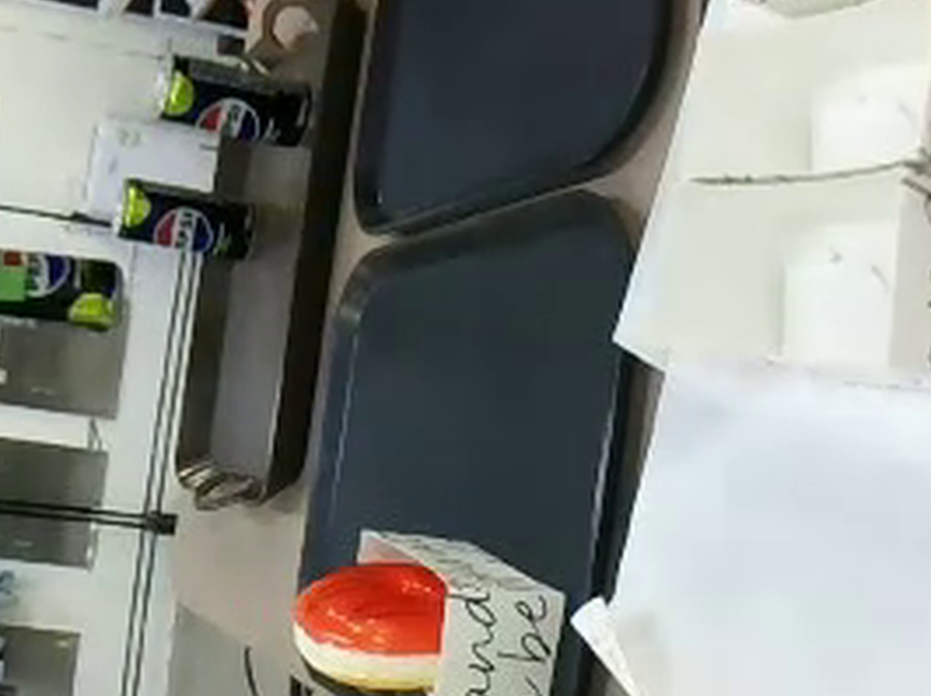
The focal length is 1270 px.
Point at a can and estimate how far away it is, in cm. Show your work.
Position in the image: (176, 218)
Endpoints: (119, 206), (249, 234)
Apparent size = √((249 - 119)² + (234 - 206)²) = 133 px
Real size ≈ 11.1 cm
Distance = focal length × real size / apparent size = 1270 × 11.1 / 133 = 106.0 cm
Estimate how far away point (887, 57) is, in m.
0.32
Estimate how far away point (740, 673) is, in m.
0.39
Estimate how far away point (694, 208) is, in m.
0.40
